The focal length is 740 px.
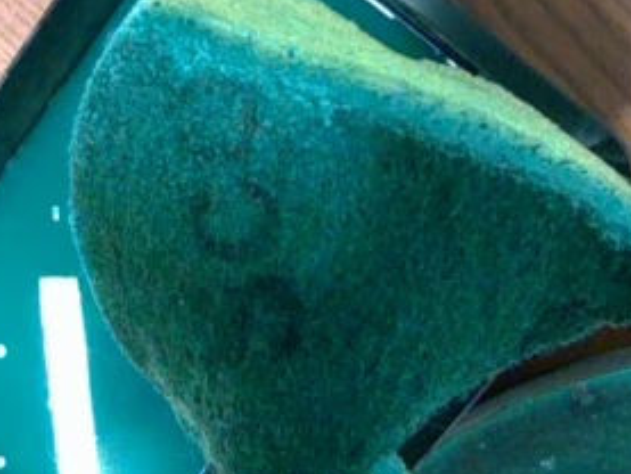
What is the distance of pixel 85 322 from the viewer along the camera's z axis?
0.286 metres

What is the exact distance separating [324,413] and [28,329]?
243mm

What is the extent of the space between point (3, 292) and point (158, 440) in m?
0.085

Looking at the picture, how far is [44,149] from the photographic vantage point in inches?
10.64

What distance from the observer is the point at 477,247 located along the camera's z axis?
0.223ft

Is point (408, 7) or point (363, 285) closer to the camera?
point (363, 285)

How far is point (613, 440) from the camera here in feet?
0.999

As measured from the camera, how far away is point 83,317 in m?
0.286

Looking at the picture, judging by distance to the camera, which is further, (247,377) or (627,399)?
(627,399)

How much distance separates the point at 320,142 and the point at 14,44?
9.22 inches

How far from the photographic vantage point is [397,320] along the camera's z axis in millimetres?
69

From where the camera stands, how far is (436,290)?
0.068 metres

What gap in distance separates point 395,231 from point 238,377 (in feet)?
0.067

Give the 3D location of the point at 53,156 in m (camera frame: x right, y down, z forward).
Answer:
(-0.098, -0.030, 0.271)

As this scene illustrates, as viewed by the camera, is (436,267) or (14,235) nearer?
(436,267)

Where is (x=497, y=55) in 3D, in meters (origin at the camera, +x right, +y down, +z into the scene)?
(0.060, -0.061, 0.249)

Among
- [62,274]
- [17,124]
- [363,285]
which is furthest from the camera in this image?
[62,274]

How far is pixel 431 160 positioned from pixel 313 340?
20 millimetres

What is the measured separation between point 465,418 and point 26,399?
0.573ft

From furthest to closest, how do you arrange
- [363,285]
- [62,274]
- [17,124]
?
[62,274] → [17,124] → [363,285]

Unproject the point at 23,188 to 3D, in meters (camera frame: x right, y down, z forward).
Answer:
(-0.110, -0.018, 0.273)

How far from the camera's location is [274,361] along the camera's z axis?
2.74 inches

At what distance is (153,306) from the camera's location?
72 millimetres
